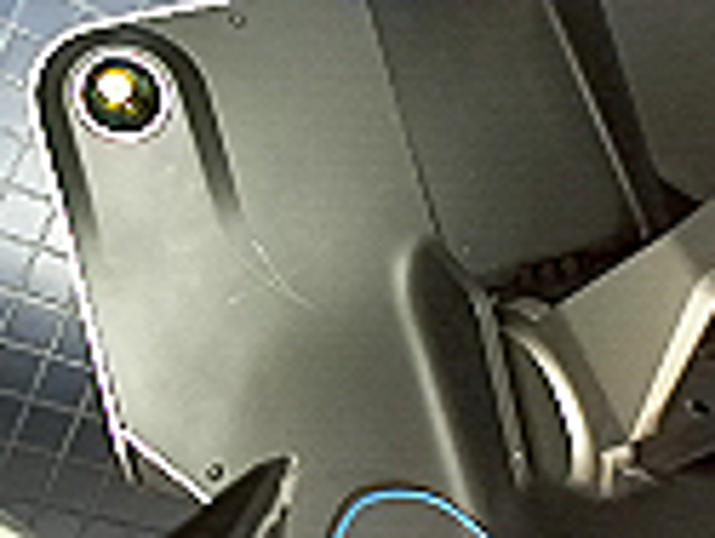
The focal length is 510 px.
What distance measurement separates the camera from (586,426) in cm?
26.3

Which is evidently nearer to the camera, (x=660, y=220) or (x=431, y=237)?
(x=431, y=237)

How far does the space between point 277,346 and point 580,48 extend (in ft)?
1.14

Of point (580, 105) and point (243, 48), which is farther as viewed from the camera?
point (580, 105)

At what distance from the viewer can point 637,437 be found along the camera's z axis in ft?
0.81

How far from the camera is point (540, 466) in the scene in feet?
0.99

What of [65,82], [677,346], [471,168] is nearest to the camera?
[677,346]

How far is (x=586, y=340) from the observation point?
267mm

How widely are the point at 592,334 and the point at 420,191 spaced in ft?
0.48

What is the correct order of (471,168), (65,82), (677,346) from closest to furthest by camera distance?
(677,346)
(65,82)
(471,168)

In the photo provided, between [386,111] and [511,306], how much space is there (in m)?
0.16

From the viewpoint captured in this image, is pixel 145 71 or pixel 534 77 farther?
pixel 534 77

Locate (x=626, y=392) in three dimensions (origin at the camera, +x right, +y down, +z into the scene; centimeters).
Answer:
(13.3, 6.1, 25.0)

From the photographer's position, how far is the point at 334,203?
0.34m

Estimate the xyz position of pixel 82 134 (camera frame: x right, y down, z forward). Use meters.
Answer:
(-0.162, -0.079, 0.304)

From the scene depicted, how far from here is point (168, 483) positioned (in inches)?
11.77

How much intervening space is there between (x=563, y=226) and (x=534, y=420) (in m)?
0.17

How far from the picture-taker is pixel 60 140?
0.30m

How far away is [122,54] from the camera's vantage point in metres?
0.30

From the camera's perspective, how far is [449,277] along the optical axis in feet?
1.05

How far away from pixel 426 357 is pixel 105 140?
23.7 centimetres

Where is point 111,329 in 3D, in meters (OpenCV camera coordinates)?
(-0.144, 0.035, 0.300)

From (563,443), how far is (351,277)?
0.16 metres
